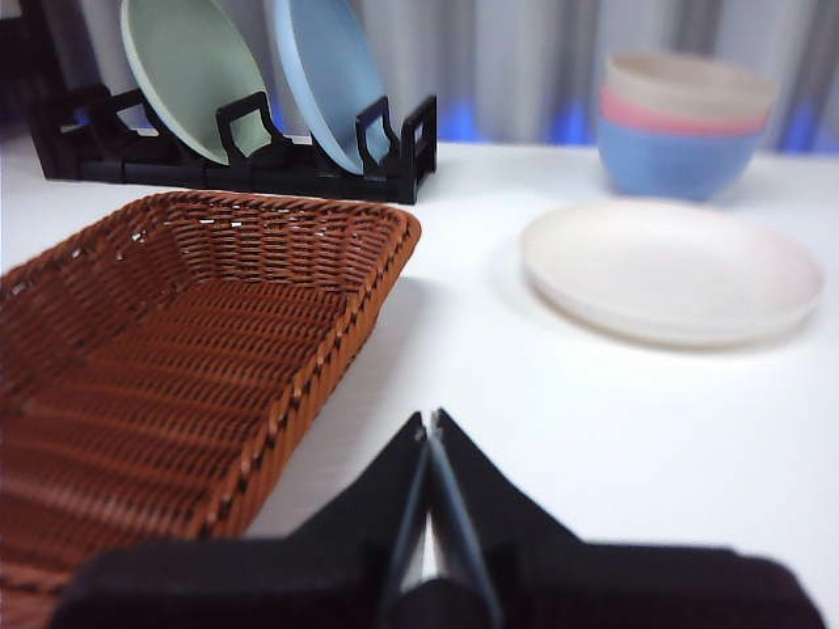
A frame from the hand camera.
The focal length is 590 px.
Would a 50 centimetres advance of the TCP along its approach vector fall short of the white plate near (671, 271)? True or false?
false
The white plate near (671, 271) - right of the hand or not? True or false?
true
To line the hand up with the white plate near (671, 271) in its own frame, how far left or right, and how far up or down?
right: 18.0 centimetres and down: 5.9 centimetres
